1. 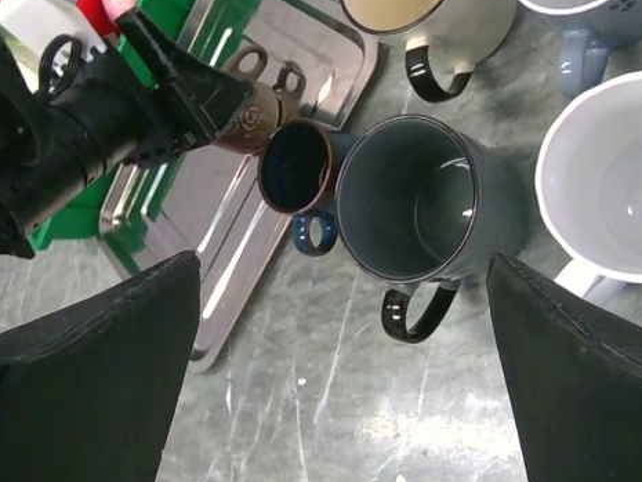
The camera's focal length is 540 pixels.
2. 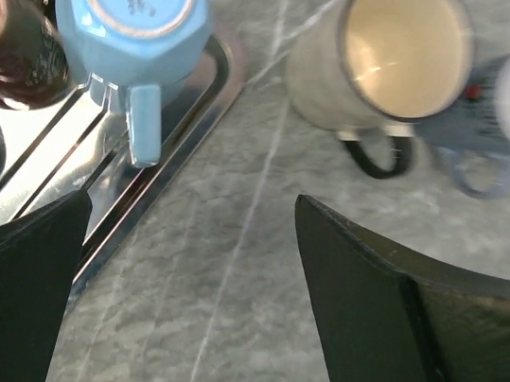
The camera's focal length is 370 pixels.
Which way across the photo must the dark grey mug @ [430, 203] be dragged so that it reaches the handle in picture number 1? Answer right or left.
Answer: right
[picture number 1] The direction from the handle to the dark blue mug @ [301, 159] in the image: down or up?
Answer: down
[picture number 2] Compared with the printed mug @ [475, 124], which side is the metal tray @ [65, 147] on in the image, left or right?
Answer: left
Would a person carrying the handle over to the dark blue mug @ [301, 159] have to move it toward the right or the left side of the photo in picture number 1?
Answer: left
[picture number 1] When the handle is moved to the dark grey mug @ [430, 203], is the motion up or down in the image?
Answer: down
